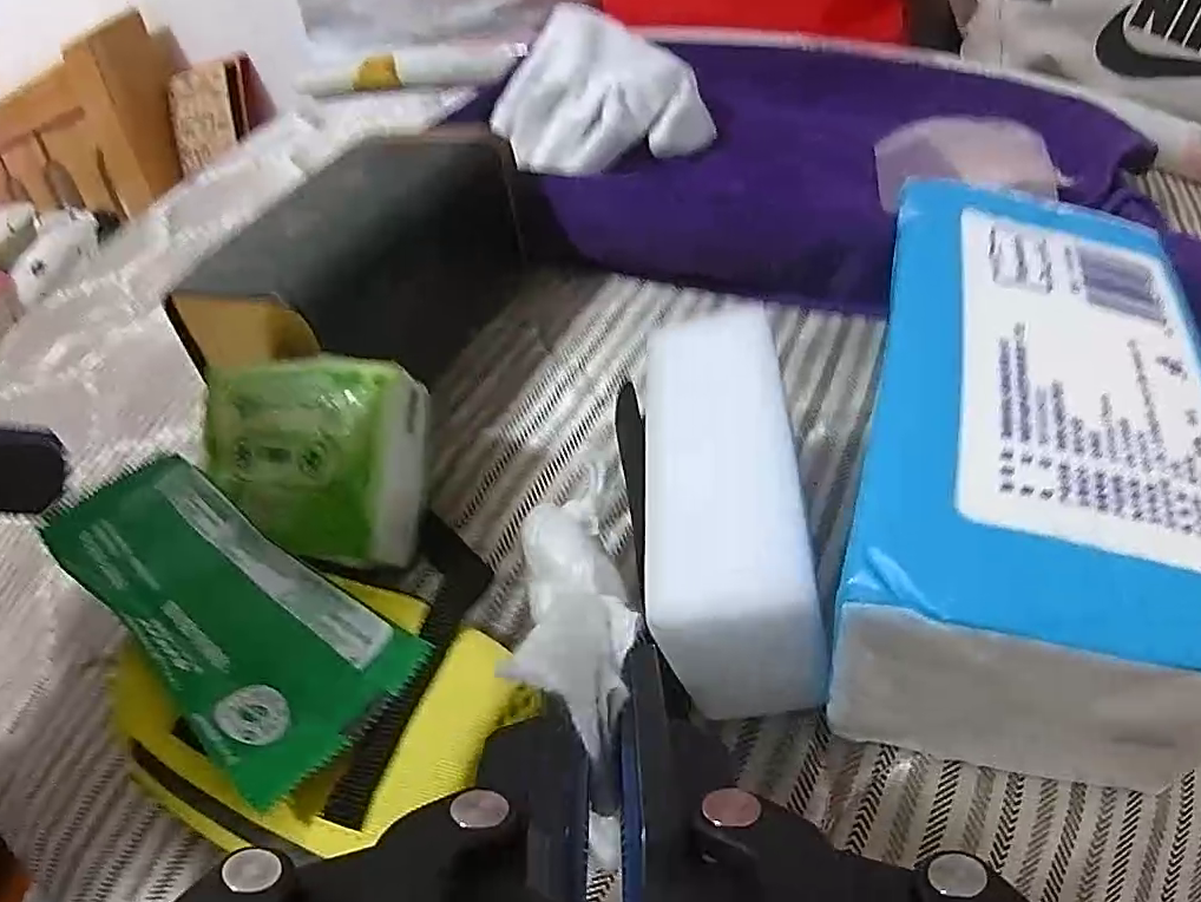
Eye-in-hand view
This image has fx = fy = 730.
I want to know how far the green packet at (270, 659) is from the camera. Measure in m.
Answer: About 0.154 metres.
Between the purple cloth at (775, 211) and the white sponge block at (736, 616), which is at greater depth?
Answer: The purple cloth.
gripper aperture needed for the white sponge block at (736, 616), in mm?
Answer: About 30 millimetres.
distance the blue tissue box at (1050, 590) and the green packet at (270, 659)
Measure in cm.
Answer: About 16.1 centimetres.
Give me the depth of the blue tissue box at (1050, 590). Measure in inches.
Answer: About 4.0 inches.
